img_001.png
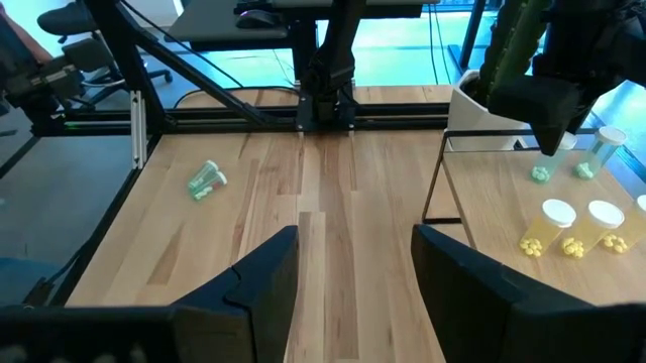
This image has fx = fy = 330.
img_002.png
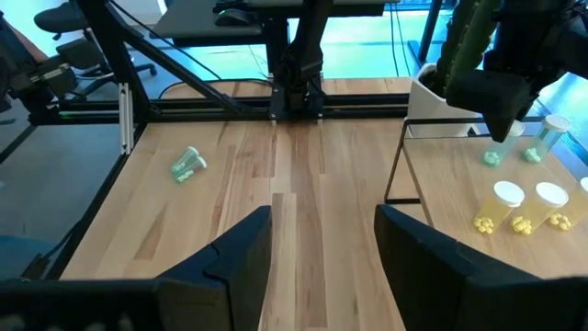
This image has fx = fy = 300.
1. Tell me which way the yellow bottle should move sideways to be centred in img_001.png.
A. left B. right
A
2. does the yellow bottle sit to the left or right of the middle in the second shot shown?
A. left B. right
B
